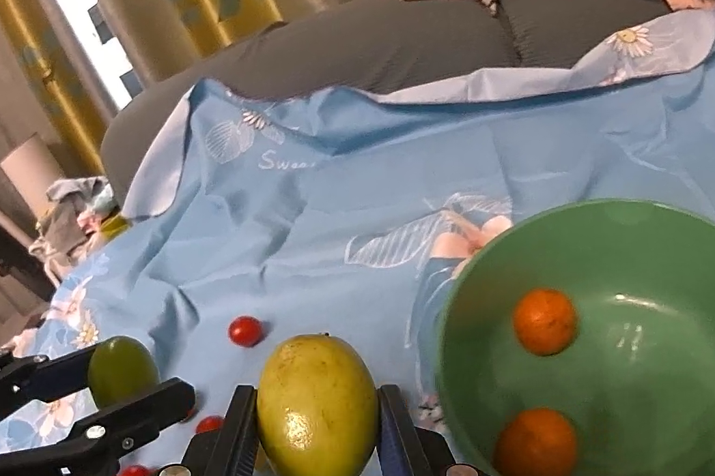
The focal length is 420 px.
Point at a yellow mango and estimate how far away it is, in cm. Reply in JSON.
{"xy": [315, 424], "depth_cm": 10.2}
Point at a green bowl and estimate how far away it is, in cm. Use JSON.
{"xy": [661, 224], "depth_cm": 19.5}
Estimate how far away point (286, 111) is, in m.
0.554
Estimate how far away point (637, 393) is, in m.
0.193
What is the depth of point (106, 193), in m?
0.790
